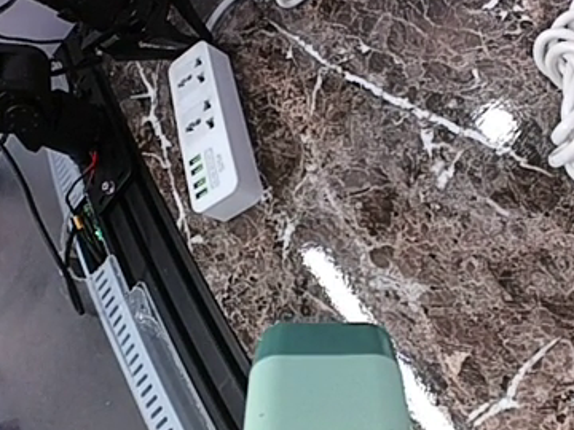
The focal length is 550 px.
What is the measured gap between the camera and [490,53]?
33.7 cm

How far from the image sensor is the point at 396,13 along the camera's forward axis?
0.389 metres

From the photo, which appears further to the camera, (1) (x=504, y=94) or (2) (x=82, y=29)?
(2) (x=82, y=29)

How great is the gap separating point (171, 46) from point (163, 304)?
0.229 metres

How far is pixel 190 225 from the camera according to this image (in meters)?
0.465

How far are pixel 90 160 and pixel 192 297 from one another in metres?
0.216

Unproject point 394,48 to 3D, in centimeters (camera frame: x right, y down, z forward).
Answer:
(7.8, -12.2, 38.3)

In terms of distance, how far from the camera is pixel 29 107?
46.8 cm

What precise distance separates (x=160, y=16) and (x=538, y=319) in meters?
0.371

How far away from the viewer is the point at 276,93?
440 mm

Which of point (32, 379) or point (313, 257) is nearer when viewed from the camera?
point (313, 257)

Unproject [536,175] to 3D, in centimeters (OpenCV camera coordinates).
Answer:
(14.9, -2.3, 30.4)

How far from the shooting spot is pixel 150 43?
45.0 cm

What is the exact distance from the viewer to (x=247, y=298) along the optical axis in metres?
0.412

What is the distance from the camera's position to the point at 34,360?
56.9cm

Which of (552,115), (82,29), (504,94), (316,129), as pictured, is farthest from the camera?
(82,29)

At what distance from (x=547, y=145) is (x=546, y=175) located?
0.019 m

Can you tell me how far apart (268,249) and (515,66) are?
22.0cm

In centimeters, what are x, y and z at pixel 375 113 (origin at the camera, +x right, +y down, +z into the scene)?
(6.3, -7.2, 38.1)

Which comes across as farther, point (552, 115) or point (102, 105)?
point (102, 105)

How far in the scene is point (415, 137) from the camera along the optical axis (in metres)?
0.358

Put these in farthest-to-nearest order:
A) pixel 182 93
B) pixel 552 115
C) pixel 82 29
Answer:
pixel 82 29 → pixel 182 93 → pixel 552 115

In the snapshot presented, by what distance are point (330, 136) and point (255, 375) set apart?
0.323m
